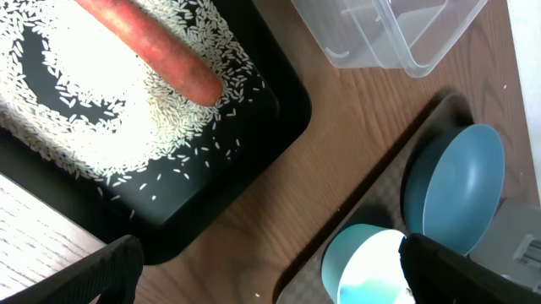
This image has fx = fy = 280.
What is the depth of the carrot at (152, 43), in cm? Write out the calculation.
Real span ≈ 2.6 cm
Endpoints: (141, 56), (165, 29)
Apparent span = √((165 - 141)² + (56 - 29)²) = 36 px
Depth = focal length × real span / apparent span = 280 × 2.6 / 36 = 20.2 cm
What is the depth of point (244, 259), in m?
0.285
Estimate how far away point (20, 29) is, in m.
0.168
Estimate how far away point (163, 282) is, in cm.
24.8
